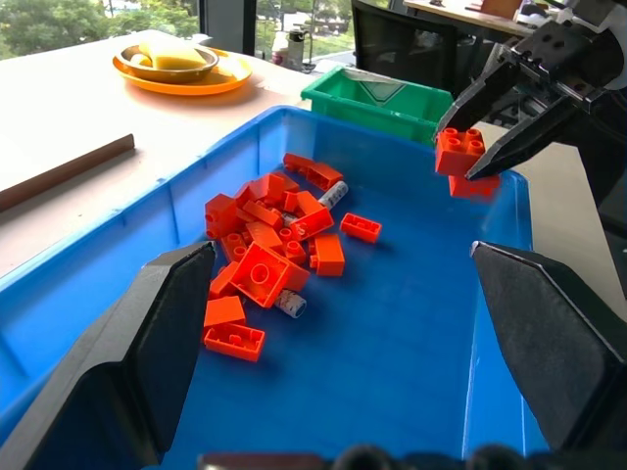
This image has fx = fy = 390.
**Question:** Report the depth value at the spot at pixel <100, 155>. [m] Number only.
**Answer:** 0.357

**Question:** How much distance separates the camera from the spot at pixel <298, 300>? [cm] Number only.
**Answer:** 23.5

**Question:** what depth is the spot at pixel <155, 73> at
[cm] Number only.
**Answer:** 50.6

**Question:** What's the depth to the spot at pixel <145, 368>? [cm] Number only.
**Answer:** 6.3

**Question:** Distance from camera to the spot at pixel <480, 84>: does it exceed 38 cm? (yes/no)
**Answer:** no

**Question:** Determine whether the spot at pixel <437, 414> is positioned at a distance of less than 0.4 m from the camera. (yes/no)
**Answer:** yes

